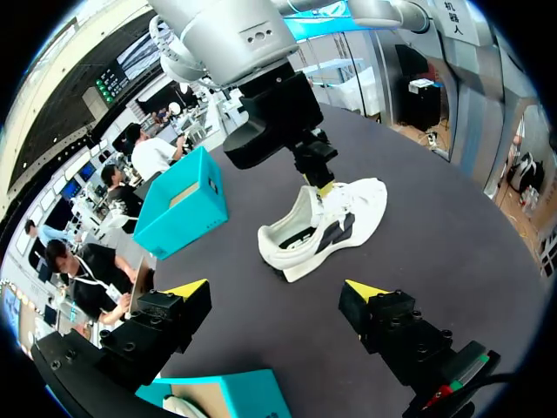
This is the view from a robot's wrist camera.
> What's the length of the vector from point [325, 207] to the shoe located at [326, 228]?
3.4 cm
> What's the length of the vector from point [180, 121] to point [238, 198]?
408.4 cm
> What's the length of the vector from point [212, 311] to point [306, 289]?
22.0 cm
